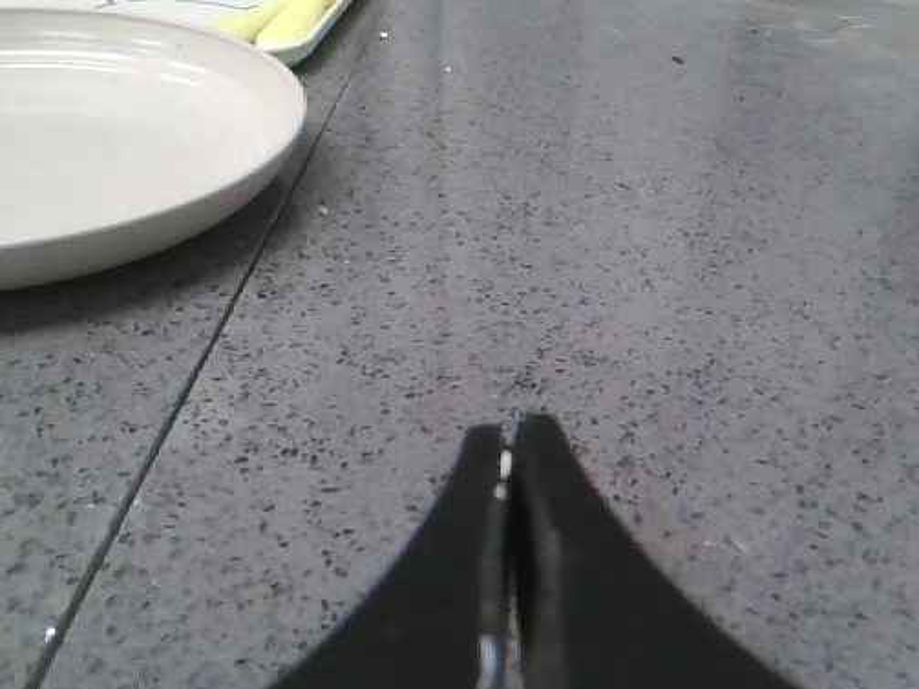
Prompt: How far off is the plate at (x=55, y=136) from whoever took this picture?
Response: approximately 32.8 cm

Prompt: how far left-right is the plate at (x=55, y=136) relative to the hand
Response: left by 16.8 cm

